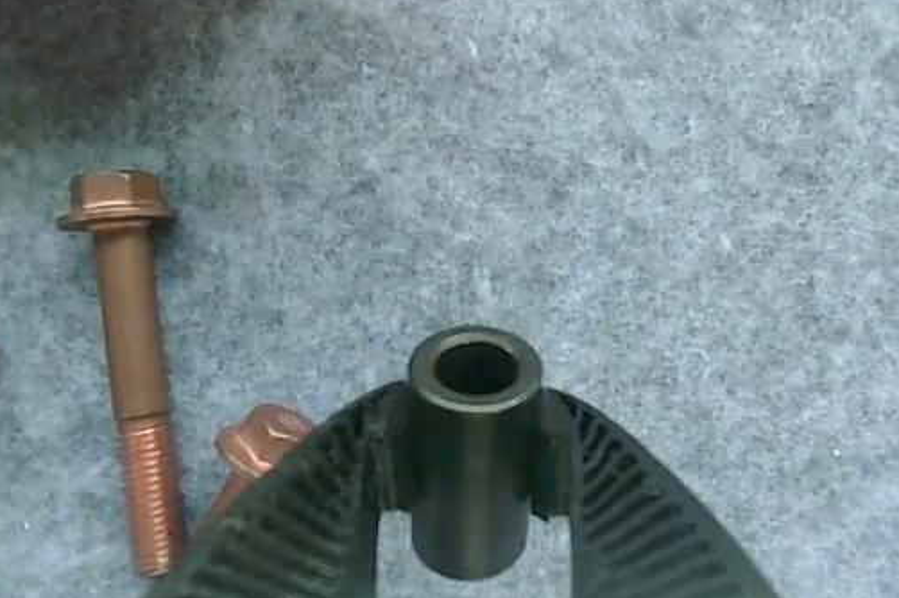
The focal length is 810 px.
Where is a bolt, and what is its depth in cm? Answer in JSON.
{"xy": [126, 353], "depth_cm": 14.8}
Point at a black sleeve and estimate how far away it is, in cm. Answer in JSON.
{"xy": [470, 461], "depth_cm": 11.1}
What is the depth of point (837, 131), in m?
0.157
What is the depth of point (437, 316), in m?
0.156
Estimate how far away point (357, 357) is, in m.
0.155
